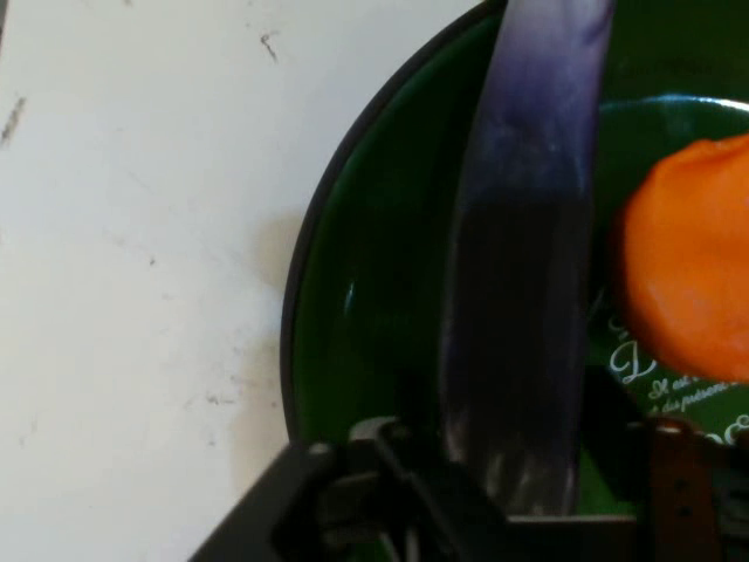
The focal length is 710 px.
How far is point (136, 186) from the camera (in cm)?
24.4
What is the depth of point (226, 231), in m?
0.239
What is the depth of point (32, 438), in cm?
25.3
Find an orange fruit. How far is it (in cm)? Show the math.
Pixel: (691, 264)
Edges: (682, 149), (682, 372)
Size in pixels = 372 - 149 = 223 px
Physical size ≈ 5.5 cm
Depth = focal length · physical size / size in pixels = 710 · 5.5 / 223 = 17.5 cm
